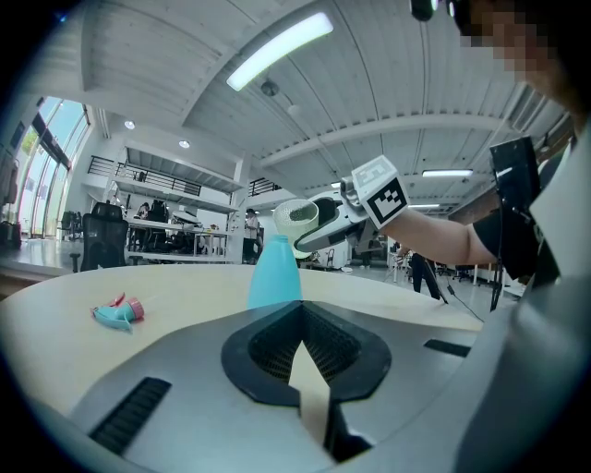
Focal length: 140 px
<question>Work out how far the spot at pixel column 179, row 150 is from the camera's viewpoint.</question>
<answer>4.52 m</answer>
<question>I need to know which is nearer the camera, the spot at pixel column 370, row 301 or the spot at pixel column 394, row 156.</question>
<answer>the spot at pixel column 370, row 301</answer>
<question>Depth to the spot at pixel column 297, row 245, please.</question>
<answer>0.22 m</answer>
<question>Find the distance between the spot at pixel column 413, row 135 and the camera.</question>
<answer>1.74 m</answer>
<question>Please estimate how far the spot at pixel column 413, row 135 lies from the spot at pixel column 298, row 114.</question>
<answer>2.07 m</answer>
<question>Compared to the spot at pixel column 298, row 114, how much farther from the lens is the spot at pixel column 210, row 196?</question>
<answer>4.38 m</answer>
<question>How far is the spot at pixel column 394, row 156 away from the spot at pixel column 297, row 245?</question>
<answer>3.51 m</answer>
